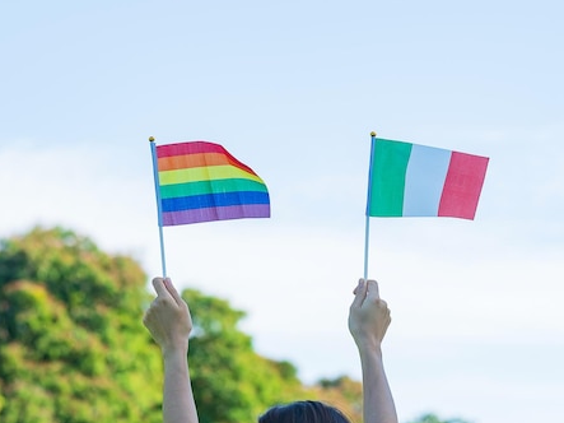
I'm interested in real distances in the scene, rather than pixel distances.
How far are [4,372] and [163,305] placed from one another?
28222mm

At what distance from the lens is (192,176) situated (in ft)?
18.3

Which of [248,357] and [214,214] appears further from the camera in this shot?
[248,357]

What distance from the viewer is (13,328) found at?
1282 inches

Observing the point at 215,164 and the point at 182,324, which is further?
the point at 215,164

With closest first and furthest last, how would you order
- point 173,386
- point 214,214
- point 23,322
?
point 173,386, point 214,214, point 23,322

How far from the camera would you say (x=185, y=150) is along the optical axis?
561cm

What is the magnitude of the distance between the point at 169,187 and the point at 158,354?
97.3 feet

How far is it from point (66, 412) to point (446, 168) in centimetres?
2619

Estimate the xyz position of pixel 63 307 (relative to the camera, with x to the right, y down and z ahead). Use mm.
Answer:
(-4723, 2073, 32817)

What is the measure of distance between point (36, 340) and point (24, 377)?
105 centimetres

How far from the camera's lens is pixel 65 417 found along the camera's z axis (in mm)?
31107

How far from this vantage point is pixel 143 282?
34671 mm

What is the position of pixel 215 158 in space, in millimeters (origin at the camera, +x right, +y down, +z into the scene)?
(-248, -198, 5697)

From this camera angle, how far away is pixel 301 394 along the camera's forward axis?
38.7 meters

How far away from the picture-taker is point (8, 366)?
3144cm

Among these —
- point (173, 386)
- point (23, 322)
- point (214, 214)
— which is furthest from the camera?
point (23, 322)

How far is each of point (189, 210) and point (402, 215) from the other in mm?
893

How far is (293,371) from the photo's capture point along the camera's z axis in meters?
42.3

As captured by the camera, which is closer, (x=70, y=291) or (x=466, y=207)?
(x=466, y=207)

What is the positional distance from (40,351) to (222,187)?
27.0m

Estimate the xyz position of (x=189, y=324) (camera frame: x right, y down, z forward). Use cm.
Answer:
(-24, 29, 394)

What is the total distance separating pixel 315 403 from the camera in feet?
11.6
